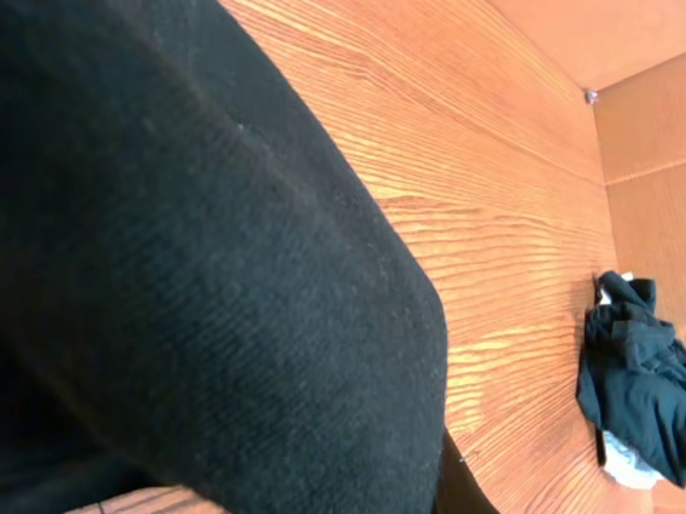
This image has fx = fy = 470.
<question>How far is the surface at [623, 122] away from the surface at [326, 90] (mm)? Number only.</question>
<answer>684</answer>
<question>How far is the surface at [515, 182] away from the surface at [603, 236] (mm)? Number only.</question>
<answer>329</answer>
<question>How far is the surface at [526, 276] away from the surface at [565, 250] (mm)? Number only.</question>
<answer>137</answer>
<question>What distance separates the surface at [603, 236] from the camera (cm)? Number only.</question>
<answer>73.0</answer>
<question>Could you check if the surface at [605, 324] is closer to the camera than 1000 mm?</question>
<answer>yes</answer>
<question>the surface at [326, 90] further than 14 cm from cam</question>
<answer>yes</answer>
